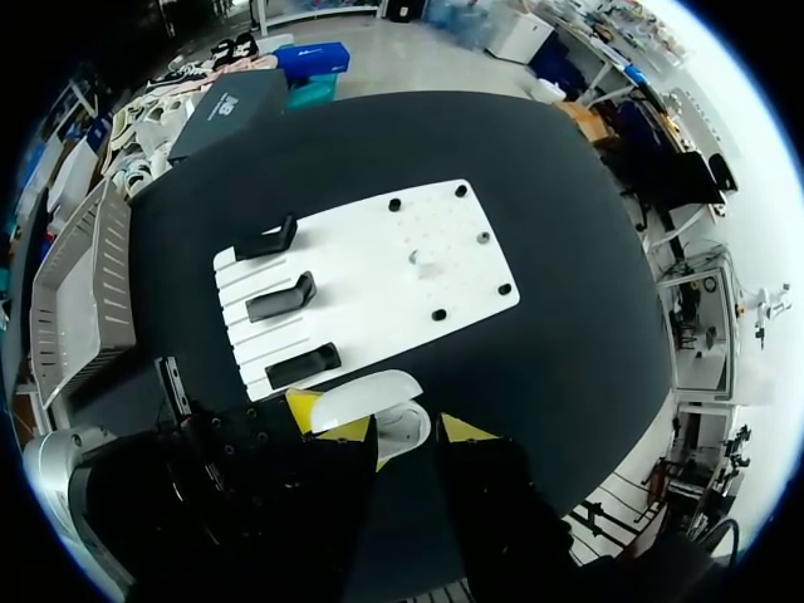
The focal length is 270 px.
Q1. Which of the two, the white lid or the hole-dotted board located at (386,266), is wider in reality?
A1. The hole-dotted board

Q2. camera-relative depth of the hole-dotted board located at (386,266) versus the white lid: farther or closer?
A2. Farther

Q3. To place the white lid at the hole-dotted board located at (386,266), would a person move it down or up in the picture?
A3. Up

